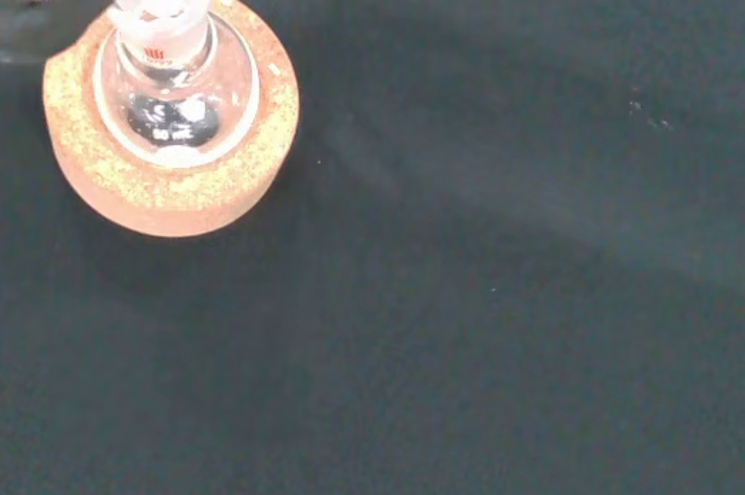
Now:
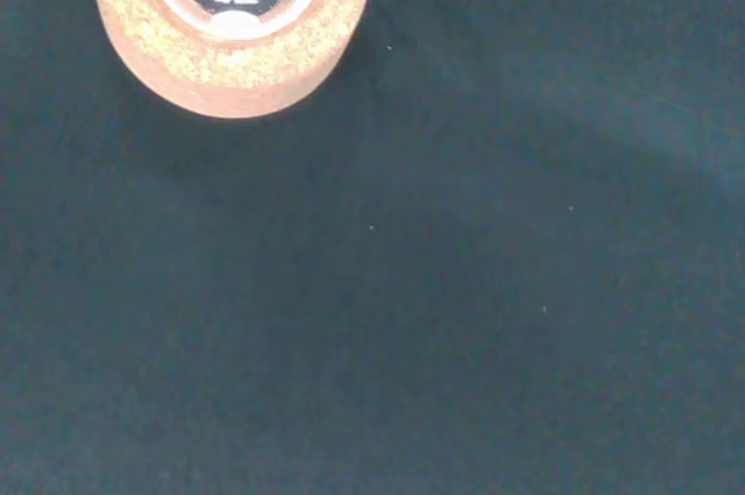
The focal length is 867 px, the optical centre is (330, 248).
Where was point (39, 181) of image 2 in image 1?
[5, 311]
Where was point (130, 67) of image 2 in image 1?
[87, 201]
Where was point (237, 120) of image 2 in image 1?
[188, 237]
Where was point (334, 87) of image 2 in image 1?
[272, 201]
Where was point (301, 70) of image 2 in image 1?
[245, 189]
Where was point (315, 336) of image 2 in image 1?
[276, 431]
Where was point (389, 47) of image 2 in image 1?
[319, 162]
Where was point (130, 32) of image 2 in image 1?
[88, 169]
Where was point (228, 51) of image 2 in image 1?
[178, 179]
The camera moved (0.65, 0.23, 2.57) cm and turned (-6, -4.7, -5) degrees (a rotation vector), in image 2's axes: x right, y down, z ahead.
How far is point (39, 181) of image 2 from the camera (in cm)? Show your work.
Same point in image 1: (5, 311)
Lens distortion: small
Corrected for the turn = (5, 311) rotated by (6, 4.7, 5) degrees = (84, 195)
Shift in x = 84 - 39 = 45 px
Pixels from centre = 84 - 330 = -246 px
Depth = (focal length * move right - pixels from centre * move ahead) / shift = (867 * 0.65 - (-246) * 2.57) / 45 = (563.55 - (-632.22)) / 45 = 1195.77 / 45 = 26.6 cm
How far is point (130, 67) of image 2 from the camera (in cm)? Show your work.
Same point in image 1: (87, 201)
Lens distortion: small
Corrected for the turn = (87, 201) rotated by (6, 4.7, 5) degrees = (169, 93)
Shift in x = 169 - 130 = 39 px
Pixels from centre = 169 - 330 = -161 px
Depth = (focal length * move right - pixels from centre * move ahead) / shift = (867 * 0.65 - (-161) * 2.57) / 39 = (563.55 - (-413.77)) / 39 = 977.32 / 39 = 25.1 cm
